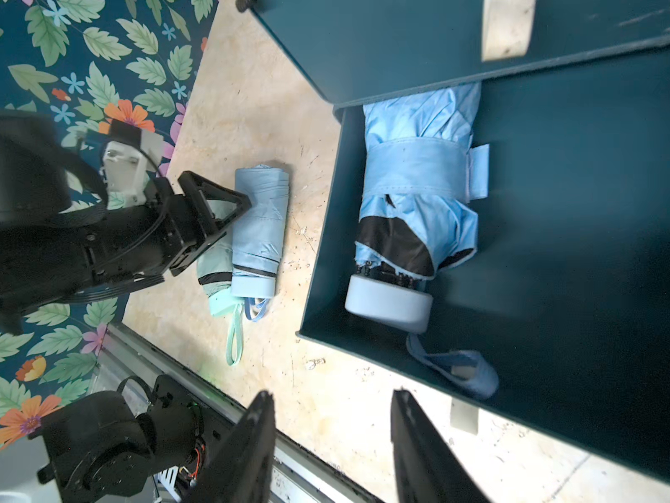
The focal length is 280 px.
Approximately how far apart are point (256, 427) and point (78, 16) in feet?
2.260

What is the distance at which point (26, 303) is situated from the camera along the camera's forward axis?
18.0cm

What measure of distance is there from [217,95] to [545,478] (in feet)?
2.116

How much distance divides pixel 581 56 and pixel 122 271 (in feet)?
1.018

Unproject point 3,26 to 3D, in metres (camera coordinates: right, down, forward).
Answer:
(-0.486, -0.305, 0.382)

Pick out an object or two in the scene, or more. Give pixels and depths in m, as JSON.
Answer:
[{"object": "open drawer", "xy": [583, 196], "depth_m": 0.148}]

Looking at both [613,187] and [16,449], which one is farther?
[16,449]

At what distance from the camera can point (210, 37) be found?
582mm

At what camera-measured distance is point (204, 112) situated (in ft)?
1.745

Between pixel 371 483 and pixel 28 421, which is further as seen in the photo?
pixel 28 421

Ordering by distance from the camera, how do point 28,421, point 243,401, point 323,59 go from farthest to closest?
point 28,421 > point 243,401 > point 323,59

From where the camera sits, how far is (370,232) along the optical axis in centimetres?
16.2

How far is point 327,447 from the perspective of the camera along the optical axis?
285 mm

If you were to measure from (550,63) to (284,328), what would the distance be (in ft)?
1.018

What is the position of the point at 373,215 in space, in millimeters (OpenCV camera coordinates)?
(22, -19, 162)

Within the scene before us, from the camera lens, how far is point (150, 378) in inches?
17.09

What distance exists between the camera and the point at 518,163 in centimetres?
16.4

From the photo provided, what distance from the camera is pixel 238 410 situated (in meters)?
0.342
